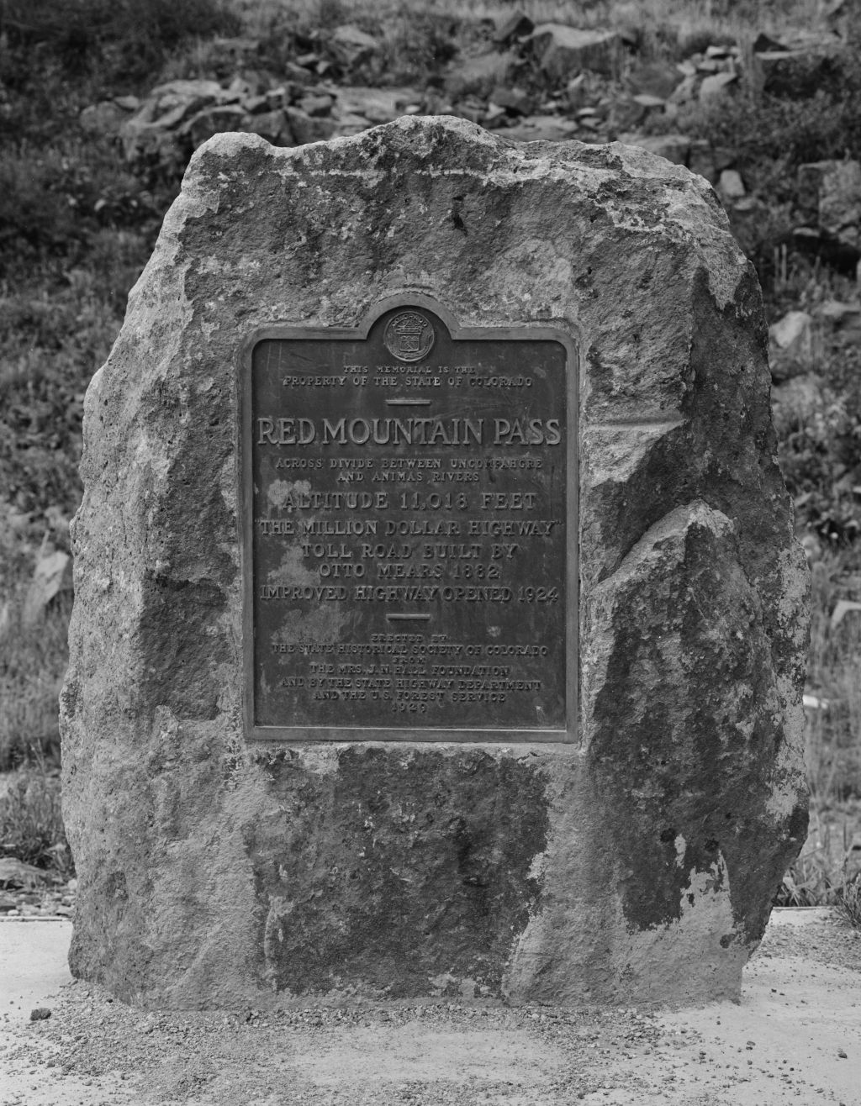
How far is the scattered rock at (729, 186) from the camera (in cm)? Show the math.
Opposite edges: (731, 168), (731, 201)
Actual span ≈ 28.0 cm
Span in pixels = 201 - 168 = 33 px
Focal length ≈ 1380 px
Depth = focal length * actual span / span in pixels = 1380 * 28.0 / 33 = 1170.9 cm
